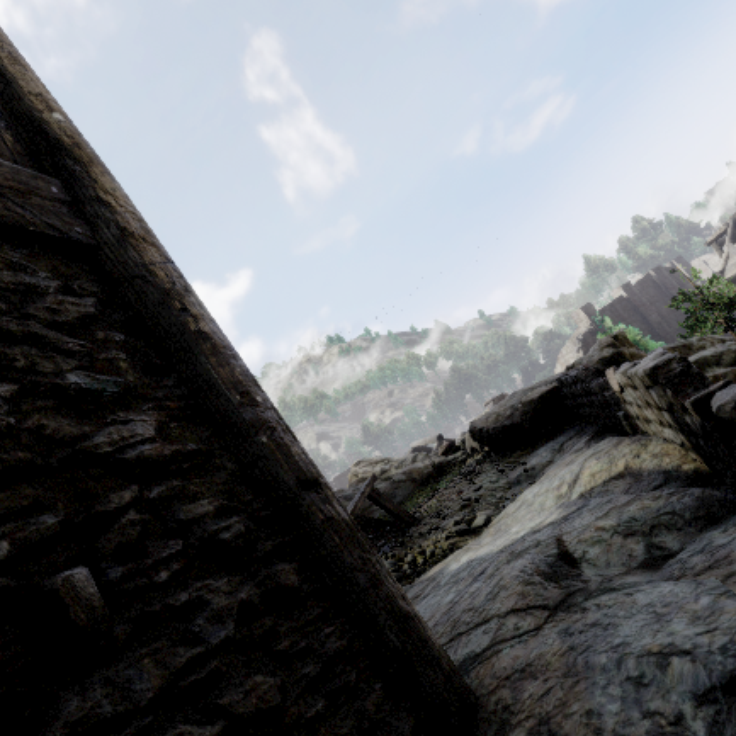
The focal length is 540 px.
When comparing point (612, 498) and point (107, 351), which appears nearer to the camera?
point (107, 351)

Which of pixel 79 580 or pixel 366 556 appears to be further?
pixel 366 556

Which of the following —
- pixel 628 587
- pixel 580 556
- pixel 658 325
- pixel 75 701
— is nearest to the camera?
pixel 75 701

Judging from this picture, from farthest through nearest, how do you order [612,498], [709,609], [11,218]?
1. [612,498]
2. [709,609]
3. [11,218]

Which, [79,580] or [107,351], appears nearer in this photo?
[79,580]

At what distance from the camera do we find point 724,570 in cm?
240

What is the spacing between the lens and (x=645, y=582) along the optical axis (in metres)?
2.67

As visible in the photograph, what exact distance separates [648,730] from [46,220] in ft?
9.04

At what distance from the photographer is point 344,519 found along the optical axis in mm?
2396

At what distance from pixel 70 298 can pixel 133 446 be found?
715 mm

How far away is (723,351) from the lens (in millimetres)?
9048

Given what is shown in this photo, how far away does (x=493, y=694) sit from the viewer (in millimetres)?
2318

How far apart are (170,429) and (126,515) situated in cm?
47

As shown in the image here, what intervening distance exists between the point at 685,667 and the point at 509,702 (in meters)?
0.70

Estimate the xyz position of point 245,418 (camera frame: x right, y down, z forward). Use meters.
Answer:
(-0.54, 0.22, 2.32)

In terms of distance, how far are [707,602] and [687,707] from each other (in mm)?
577

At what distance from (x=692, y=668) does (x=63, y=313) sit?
2414mm

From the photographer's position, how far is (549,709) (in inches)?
79.7

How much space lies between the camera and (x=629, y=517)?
3.35 m

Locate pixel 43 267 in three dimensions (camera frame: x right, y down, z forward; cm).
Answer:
(-130, -40, 203)

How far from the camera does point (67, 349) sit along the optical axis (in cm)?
185

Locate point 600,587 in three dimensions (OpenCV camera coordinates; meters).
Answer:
(1.08, 1.03, 2.76)

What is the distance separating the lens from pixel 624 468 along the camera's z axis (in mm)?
4768
